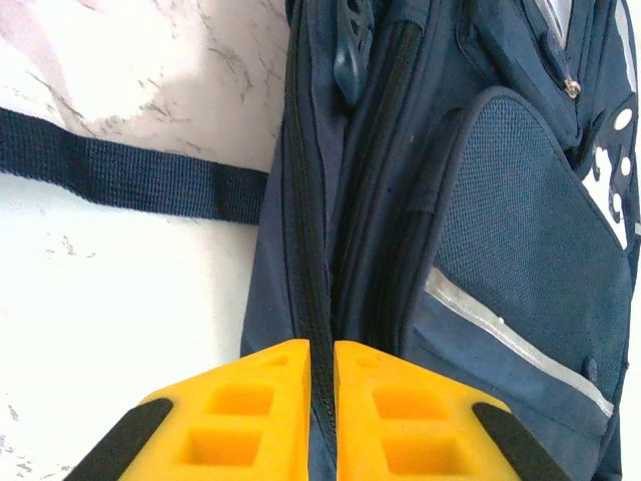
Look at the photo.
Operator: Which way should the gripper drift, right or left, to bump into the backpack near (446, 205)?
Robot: Right
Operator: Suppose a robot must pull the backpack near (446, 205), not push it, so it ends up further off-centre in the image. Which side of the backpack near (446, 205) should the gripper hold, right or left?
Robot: Right
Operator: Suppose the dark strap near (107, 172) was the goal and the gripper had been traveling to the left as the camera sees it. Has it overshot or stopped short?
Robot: Stopped short
